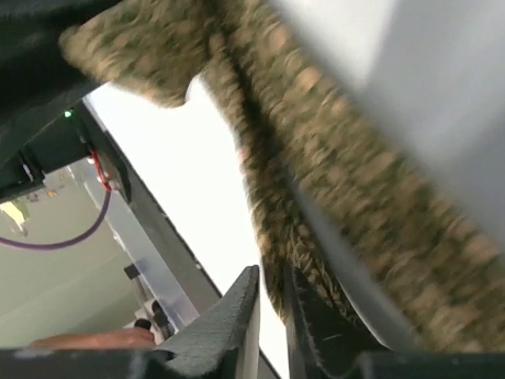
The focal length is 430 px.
What is the distance that the fingertips are from the fabric at <199, 19>, in inches? Roughly is fine. Reply in plain English. Close to 3 inches.
